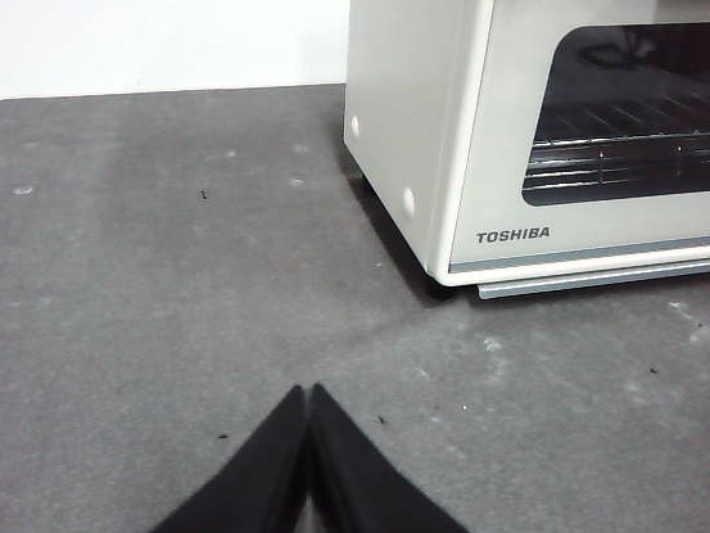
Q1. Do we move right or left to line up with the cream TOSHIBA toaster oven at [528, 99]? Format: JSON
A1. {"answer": "right"}

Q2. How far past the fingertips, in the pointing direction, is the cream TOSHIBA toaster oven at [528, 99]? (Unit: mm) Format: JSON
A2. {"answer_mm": 169}

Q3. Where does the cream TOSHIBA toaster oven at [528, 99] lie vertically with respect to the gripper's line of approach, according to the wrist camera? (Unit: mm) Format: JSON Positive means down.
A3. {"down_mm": -46}

